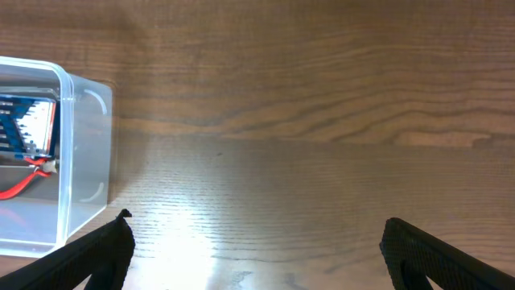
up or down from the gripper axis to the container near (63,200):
Down.
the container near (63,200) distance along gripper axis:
12.5 cm.
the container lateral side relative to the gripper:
Left.
